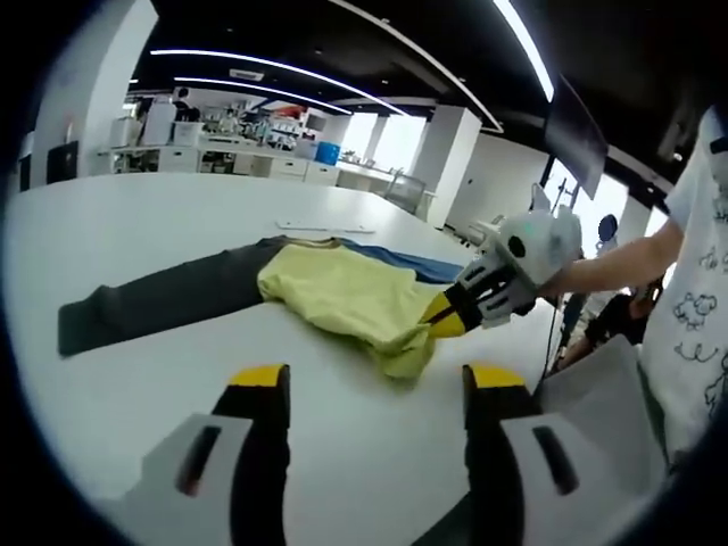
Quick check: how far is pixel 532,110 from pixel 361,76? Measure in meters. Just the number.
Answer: 3.460
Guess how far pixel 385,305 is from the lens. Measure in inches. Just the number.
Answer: 14.4
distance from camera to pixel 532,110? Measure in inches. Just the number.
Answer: 104.8
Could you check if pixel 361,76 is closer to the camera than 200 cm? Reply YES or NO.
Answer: NO
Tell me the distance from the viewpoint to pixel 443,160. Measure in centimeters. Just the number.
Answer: 409.9
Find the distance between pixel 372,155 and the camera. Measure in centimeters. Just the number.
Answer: 560.6
